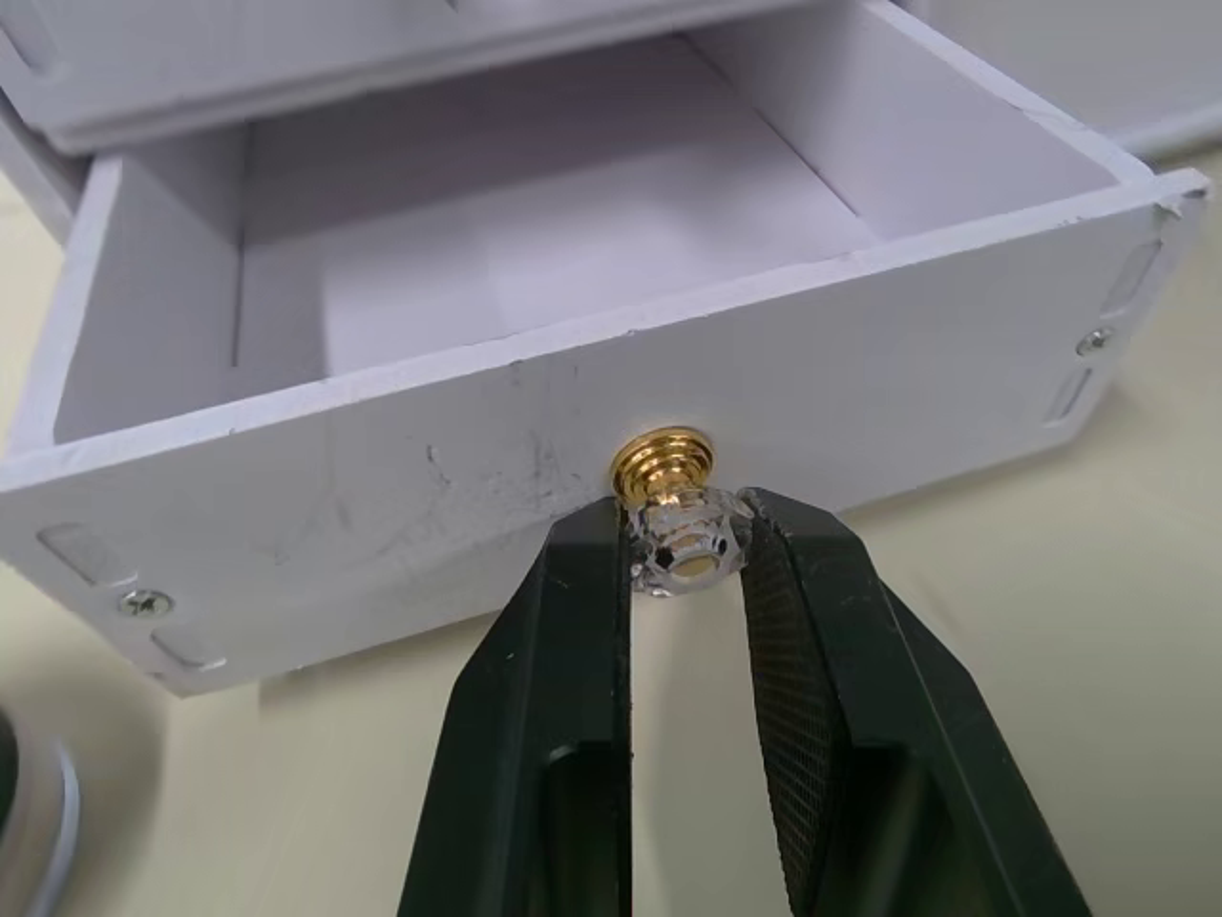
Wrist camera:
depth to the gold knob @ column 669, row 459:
3.7 inches
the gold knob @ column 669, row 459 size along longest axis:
0.5 inches
